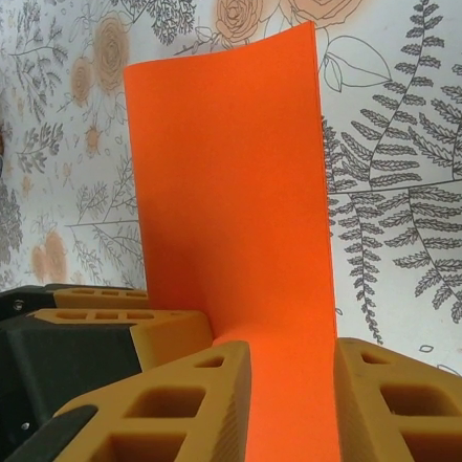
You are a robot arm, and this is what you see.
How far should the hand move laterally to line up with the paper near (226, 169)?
left by 1.0 inches
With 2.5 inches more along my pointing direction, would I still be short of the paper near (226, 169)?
yes
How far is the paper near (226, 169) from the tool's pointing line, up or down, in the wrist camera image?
up by 0.6 inches
